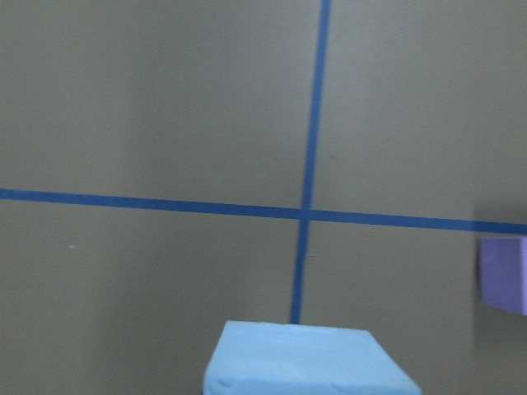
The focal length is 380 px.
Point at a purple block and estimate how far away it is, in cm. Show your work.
Pixel: (504, 275)
Edge pixels: (501, 237), (501, 309)
Span in pixels = 309 − 237 = 72 px
Actual span ≈ 5.8 cm
Depth = focal length × actual span ÷ span in pixels = 380 × 5.8 ÷ 72 = 30.6 cm
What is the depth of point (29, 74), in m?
0.351
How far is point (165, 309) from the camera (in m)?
0.328
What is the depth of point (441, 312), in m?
0.331
